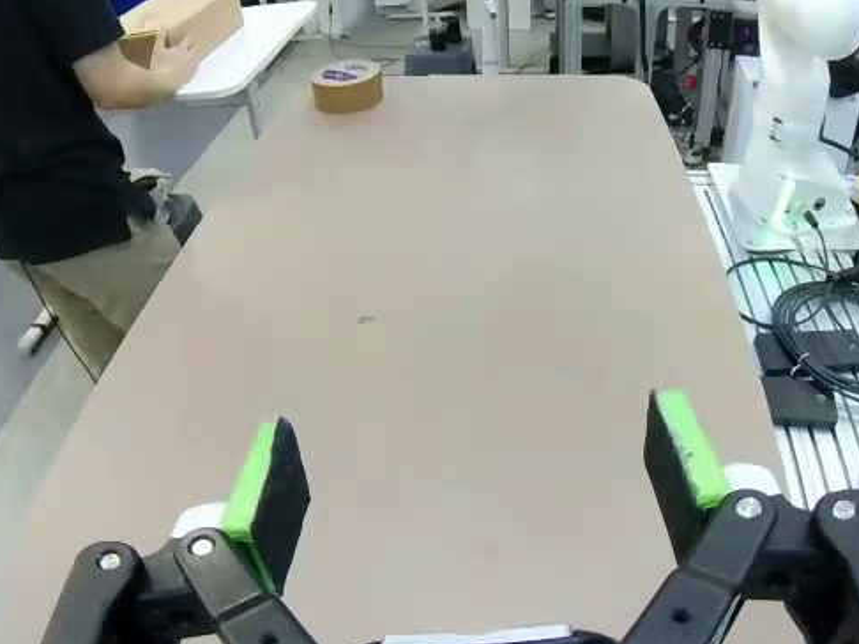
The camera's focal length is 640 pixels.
Which is the more faraway one, the tape roll or the cardboard box? -> The farther one is the cardboard box.
How wide is the tape roll, for grasping purposes? -> Best guess: 0.11 meters.
the depth at the white side table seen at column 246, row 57? -> I'd estimate 1.29 meters.
